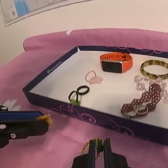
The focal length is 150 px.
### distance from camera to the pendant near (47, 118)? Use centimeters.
15.2cm

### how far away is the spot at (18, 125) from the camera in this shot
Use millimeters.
131mm

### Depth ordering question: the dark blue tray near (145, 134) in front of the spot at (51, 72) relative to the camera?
Yes

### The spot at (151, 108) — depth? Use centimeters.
18.0cm

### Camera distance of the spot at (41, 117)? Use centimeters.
15.4cm

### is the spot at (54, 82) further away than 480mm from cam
No

